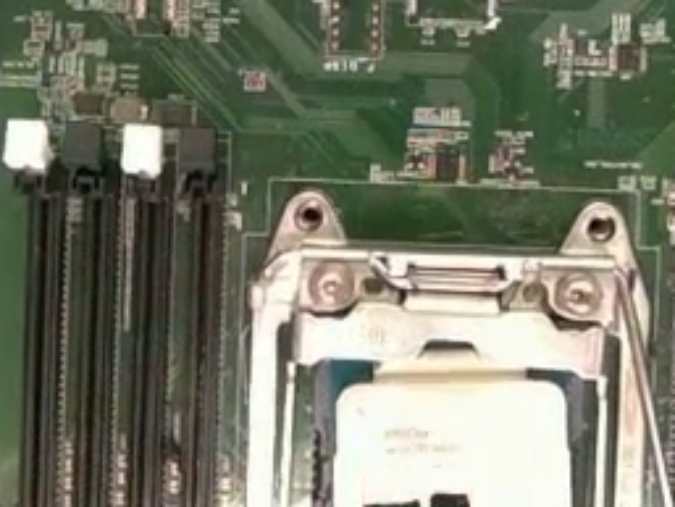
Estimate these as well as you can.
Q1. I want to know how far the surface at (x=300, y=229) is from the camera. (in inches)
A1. 7.9 in, roughly.

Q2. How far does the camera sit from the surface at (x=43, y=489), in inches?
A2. It's about 8.0 in away.

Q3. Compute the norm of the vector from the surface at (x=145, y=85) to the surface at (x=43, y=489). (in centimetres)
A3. Somewhere around 7.9 cm.

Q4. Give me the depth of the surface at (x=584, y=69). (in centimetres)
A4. Estimated at 19.7 cm.

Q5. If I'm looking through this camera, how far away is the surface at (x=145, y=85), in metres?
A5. Roughly 0.199 m from the viewpoint.

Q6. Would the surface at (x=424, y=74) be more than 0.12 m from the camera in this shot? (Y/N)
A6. Y

